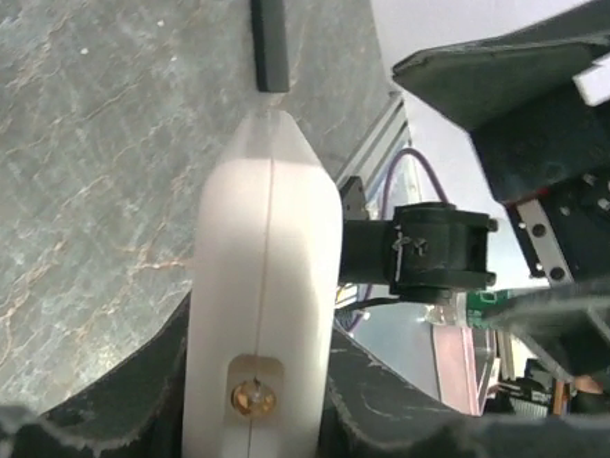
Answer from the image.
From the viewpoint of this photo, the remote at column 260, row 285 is 66 mm away.
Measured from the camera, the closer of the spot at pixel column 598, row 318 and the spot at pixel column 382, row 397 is the spot at pixel column 382, row 397.
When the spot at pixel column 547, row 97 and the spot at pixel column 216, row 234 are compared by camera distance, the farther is the spot at pixel column 547, row 97.
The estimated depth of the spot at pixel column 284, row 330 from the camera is 67 mm.
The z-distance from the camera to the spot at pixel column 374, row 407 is 78 mm.
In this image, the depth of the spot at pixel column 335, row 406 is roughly 84 mm.
